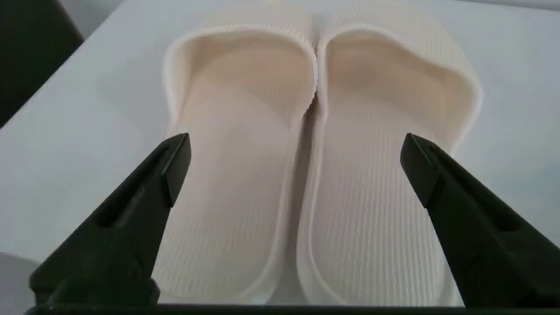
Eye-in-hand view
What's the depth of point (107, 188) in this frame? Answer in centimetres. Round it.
Roughly 20 centimetres.
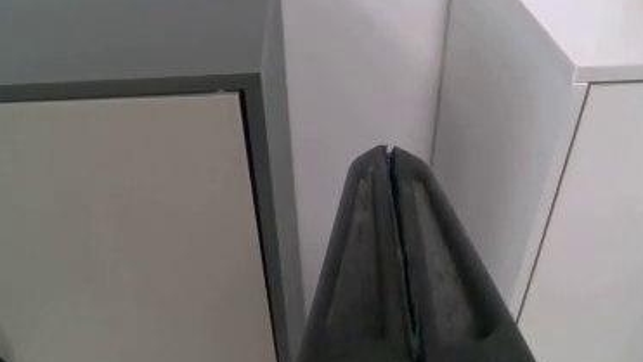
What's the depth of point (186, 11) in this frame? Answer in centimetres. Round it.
Roughly 31 centimetres.
